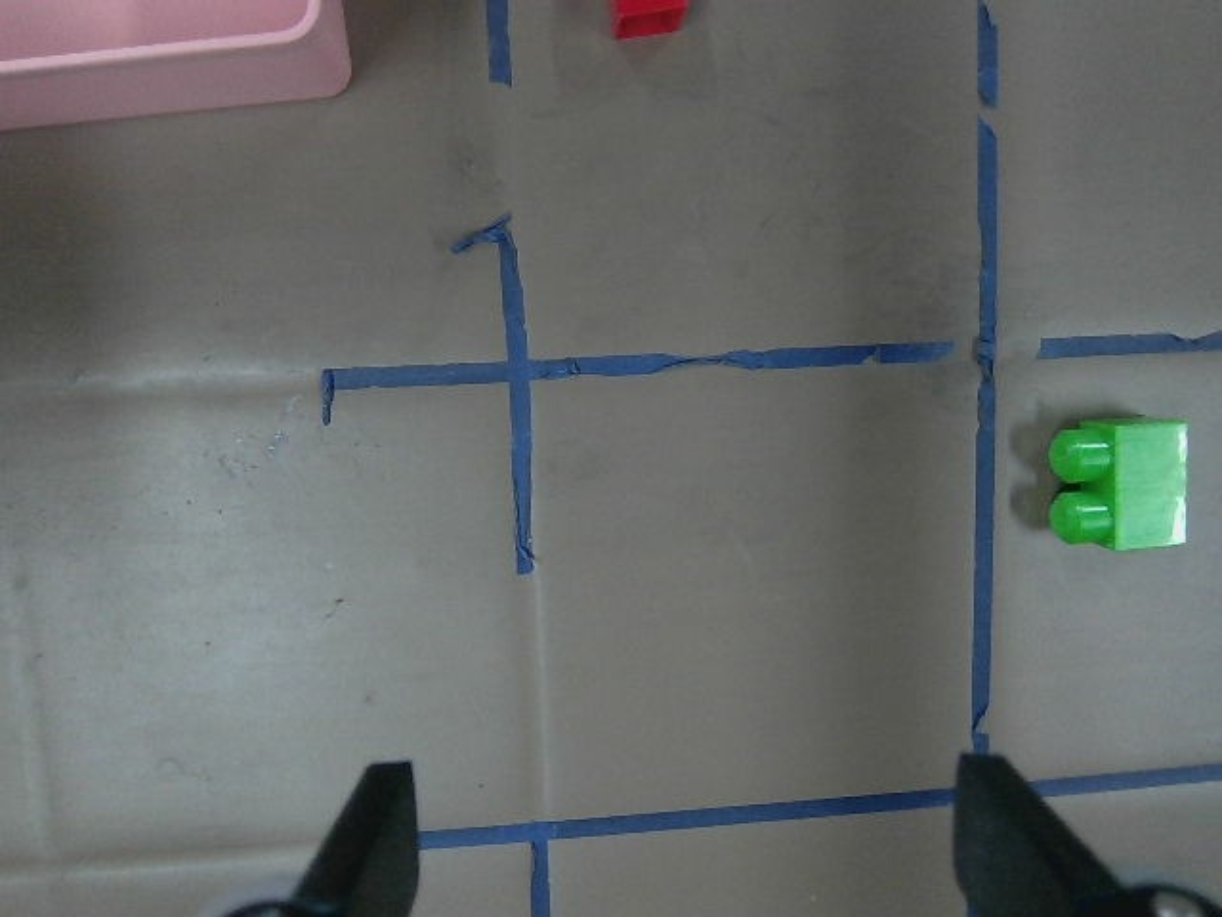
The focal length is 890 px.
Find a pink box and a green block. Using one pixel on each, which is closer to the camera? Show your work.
Pink box: at (79, 58), depth ≈ 30.4 cm
Green block: at (1127, 467), depth ≈ 43.2 cm
Depths: 30.4 < 43.2
Answer: pink box
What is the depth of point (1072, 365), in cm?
45.7
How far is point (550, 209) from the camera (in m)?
0.43
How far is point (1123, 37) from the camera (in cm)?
43.8
